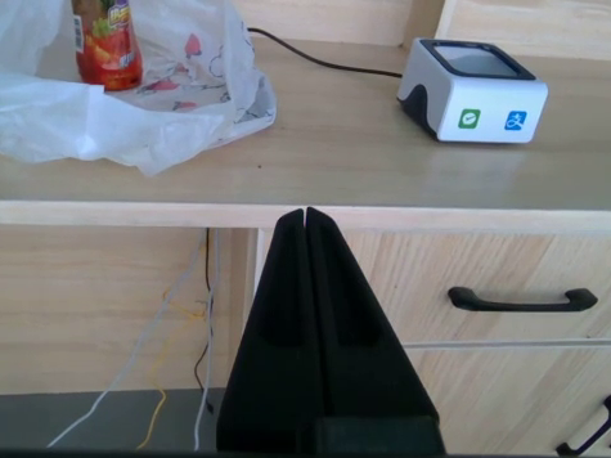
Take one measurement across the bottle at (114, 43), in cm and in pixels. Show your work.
Physical size ≈ 5.7 cm
Endpoints: (76, 46), (136, 42)
Size in pixels = √((136 − 76)² + (46 − 42)²) = 60 px
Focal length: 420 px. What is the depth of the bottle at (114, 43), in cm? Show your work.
Depth = focal length × physical size ÷ size in pixels = 420 × 5.7 ÷ 60 = 39.9 cm
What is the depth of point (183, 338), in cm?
105.8
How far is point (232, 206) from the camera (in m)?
0.275
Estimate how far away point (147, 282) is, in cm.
92.8
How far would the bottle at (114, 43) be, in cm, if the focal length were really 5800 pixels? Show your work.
Depth = focal length × physical size ÷ size in pixels = 5800 × 5.7 ÷ 60 = 551.0 cm
